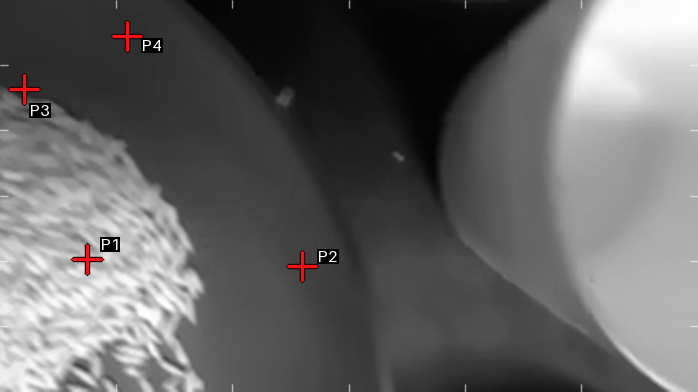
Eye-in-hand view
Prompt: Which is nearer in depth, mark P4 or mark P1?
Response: mark P4

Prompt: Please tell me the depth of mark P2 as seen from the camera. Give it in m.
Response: 0.157

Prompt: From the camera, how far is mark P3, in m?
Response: 0.171

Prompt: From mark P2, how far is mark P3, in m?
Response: 0.071

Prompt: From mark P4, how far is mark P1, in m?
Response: 0.051

